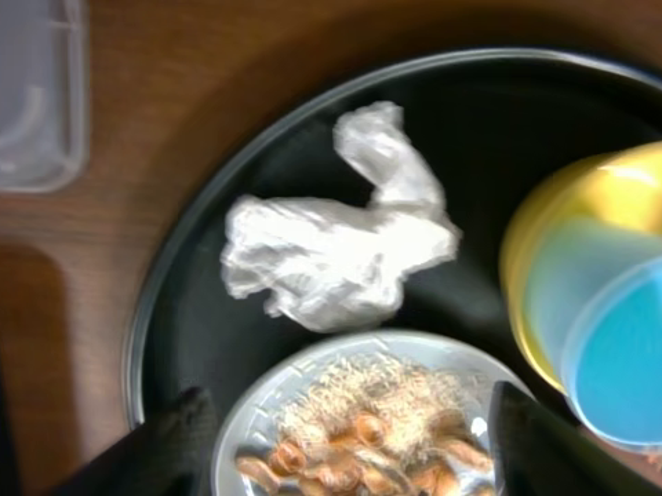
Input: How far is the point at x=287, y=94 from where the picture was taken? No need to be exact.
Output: around 21 cm
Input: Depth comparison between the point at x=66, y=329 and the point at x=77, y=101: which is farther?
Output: the point at x=66, y=329
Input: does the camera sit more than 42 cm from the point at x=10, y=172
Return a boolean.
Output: false
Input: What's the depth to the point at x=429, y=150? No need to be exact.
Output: around 21 cm
